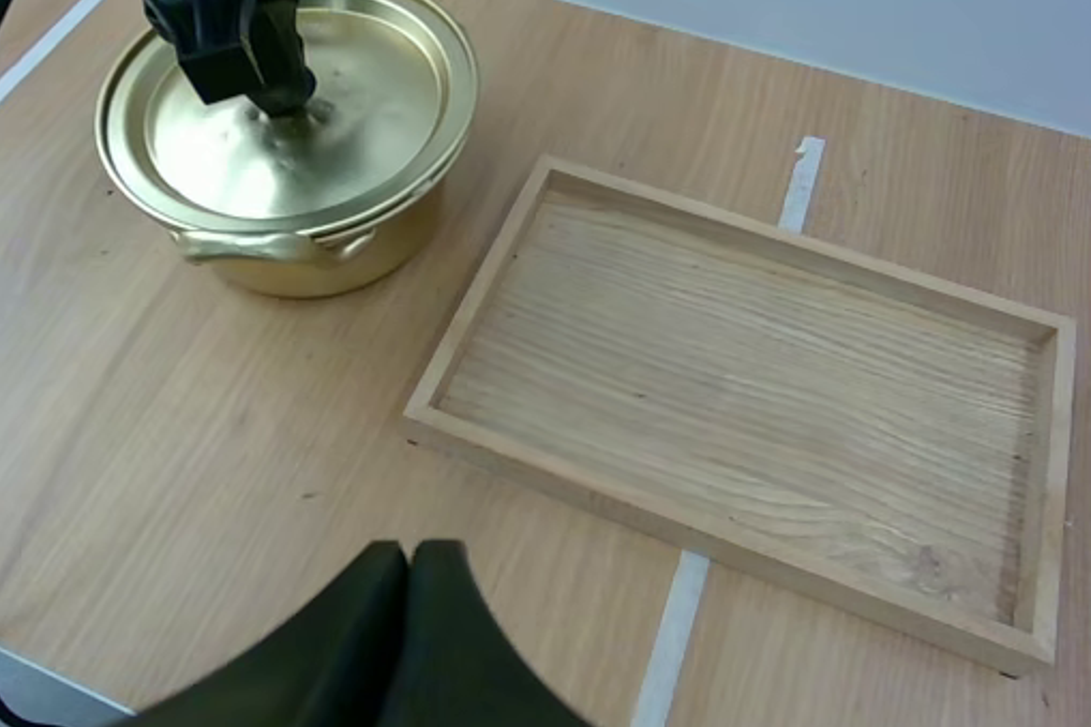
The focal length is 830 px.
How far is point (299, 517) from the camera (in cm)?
35.2
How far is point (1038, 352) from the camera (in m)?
0.38
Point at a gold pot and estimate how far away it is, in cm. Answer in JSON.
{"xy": [309, 202], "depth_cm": 34.5}
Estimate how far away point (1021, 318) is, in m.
0.38
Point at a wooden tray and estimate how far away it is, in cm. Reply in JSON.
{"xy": [813, 414], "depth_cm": 36.7}
